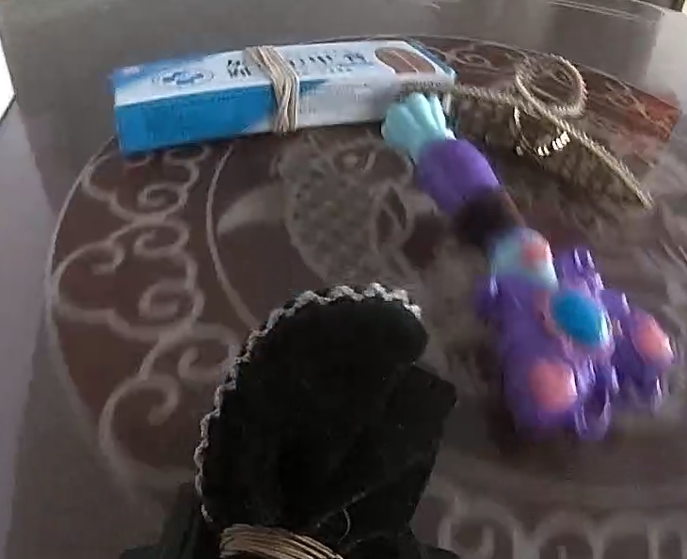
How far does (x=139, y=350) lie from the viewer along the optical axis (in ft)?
0.522

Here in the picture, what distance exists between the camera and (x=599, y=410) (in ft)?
0.467

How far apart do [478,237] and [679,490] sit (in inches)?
3.80

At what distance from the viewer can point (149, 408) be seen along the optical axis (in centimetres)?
14.6

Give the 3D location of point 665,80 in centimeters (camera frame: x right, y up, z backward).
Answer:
(23.2, 14.8, -35.5)

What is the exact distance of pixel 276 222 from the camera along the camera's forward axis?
20.2 cm

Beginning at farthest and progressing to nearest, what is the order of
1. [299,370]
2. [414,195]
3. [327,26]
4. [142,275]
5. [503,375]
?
[327,26], [414,195], [142,275], [503,375], [299,370]

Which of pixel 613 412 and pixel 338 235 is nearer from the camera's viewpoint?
pixel 613 412

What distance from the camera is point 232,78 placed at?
8.83 inches

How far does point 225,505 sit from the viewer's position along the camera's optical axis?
0.096 meters

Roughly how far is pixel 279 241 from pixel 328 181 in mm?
39

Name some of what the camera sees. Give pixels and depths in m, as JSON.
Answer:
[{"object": "black drawstring pouch", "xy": [314, 456], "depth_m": 0.100}, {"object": "dark patterned table", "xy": [145, 287], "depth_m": 0.177}]

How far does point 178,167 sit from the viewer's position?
8.77 inches

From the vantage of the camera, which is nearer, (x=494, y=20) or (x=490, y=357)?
(x=490, y=357)

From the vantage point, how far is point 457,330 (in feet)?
0.568

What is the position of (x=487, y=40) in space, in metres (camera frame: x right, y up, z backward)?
(0.096, 0.157, -0.350)

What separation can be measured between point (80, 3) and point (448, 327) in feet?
1.293
